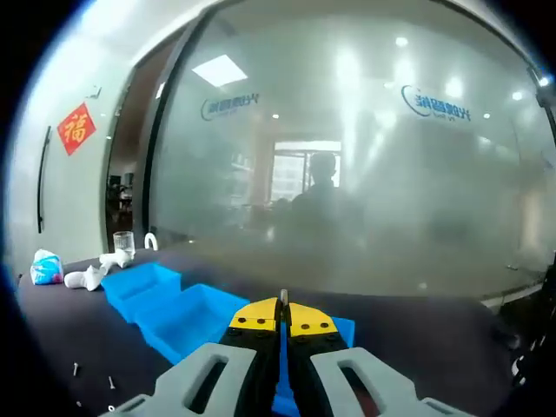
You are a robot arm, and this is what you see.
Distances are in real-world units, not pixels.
The segment joining the spot at 349,68 and the spot at 380,174 has a length of 0.322 meters.
Straight-line distance, the spot at 152,205 to the spot at 227,89: 0.561 meters.
The distance from the camera to the spot at 200,195 comes out to 0.547 meters.
Comparing the spot at 349,68 and the spot at 152,205, the smaller distance from the camera belongs to the spot at 349,68.
The spot at 380,174 appears at a camera distance of 0.386 meters.
